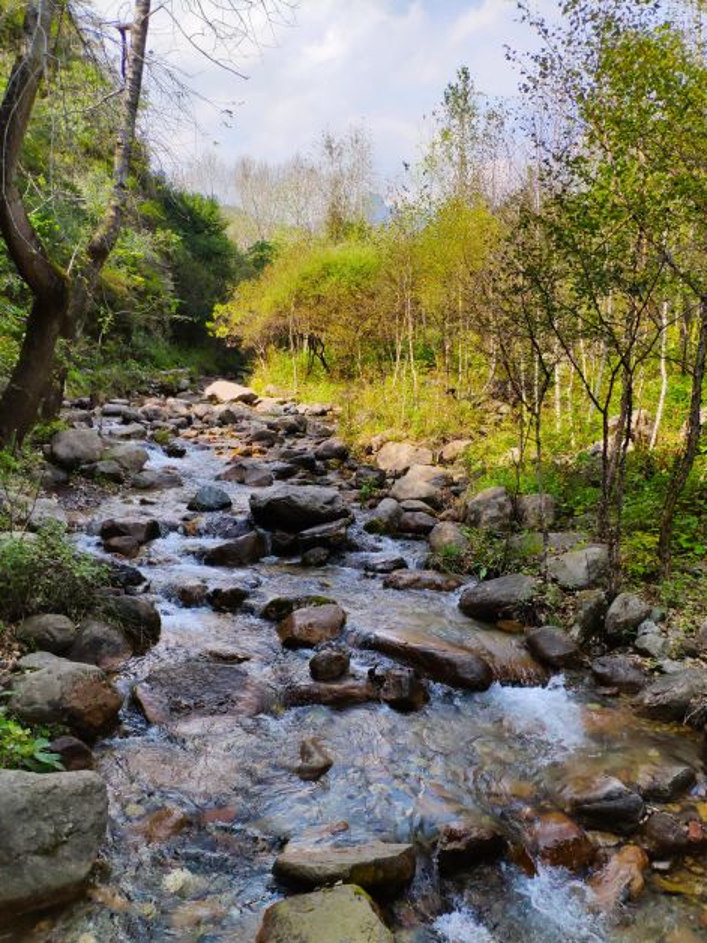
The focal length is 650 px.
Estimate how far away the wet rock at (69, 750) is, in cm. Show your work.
Edges: (52, 751), (92, 752)
True size ≈ 25.5 cm
Size in pixels = sqrt((92 - 52)^2 + (752 - 751)^2) = 40 px
Depth = focal length * true size / size in pixels = 650 * 25.5 / 40 = 414.4 cm
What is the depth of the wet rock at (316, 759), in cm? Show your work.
Edges: (314, 738), (314, 781)
True size ≈ 31.5 cm
Size in pixels = 781 - 738 = 43 px
Depth = focal length * true size / size in pixels = 650 * 31.5 / 43 = 476.2 cm
